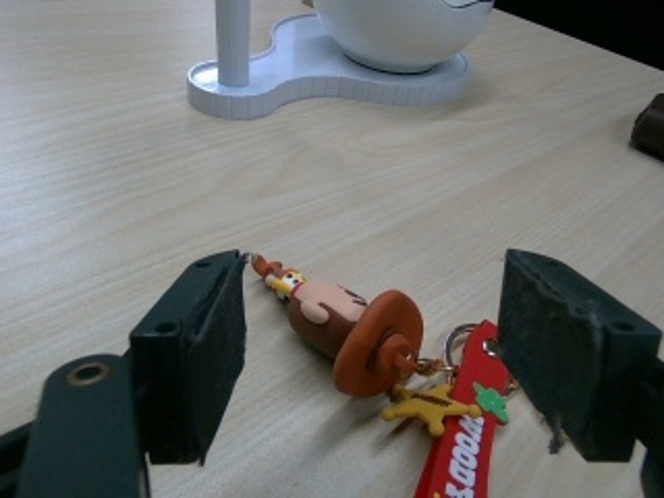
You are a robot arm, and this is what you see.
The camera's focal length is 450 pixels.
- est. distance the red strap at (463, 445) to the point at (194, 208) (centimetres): 15
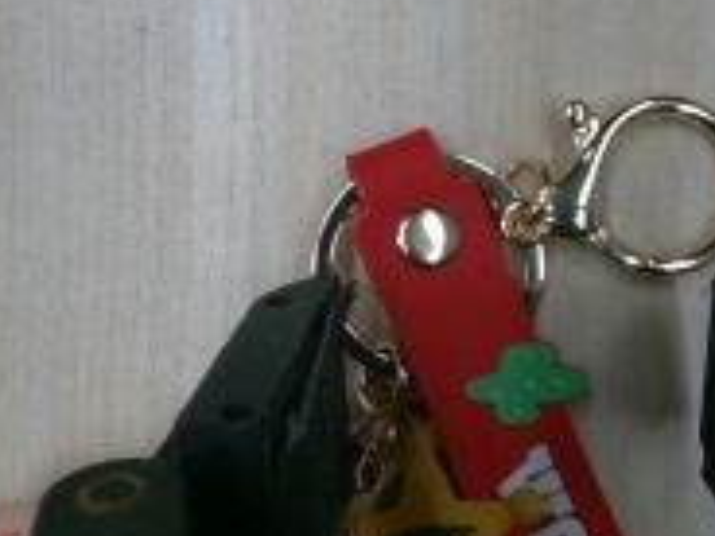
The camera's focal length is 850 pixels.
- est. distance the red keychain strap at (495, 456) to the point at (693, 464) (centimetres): 3
